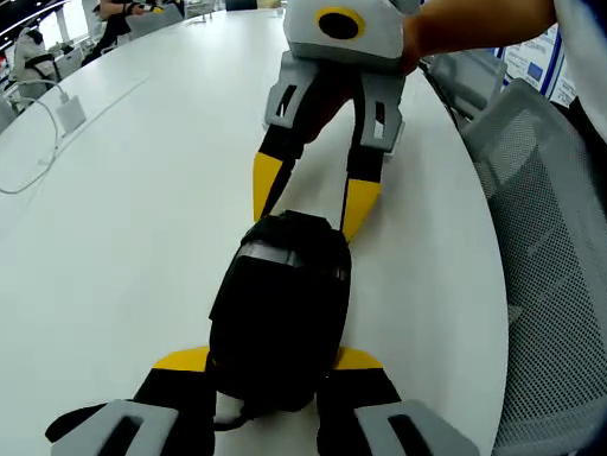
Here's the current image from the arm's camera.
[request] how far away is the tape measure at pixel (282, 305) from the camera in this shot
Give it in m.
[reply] 0.069
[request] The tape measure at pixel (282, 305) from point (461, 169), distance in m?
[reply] 0.314
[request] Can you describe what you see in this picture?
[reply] Two grippers with yellow-tipped fingers are holding a dark object between them over a white table, with a mesh chair to the right and a cable on the left.
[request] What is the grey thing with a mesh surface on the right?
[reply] It is a chair.
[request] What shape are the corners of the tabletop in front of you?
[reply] Rounded, with a curved edge
